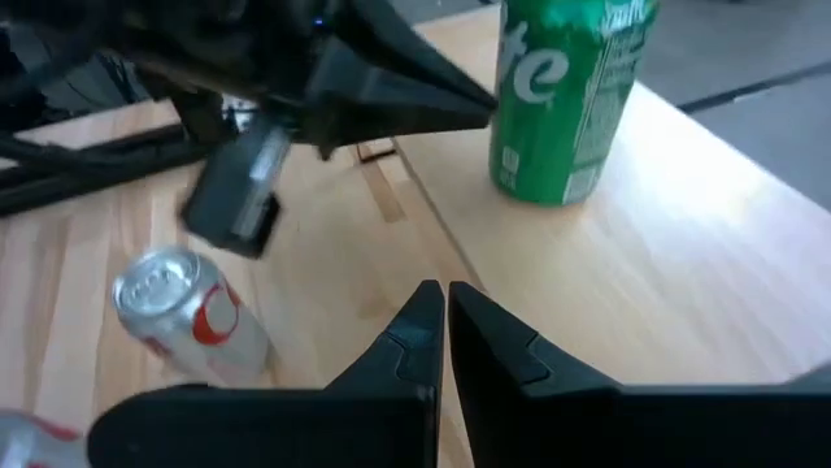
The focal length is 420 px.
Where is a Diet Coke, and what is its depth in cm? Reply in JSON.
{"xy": [188, 312], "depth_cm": 25.8}
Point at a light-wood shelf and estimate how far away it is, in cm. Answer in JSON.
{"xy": [649, 260], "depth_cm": 21.7}
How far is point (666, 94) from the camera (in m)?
1.923
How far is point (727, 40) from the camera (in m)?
2.166
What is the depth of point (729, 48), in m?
2.120
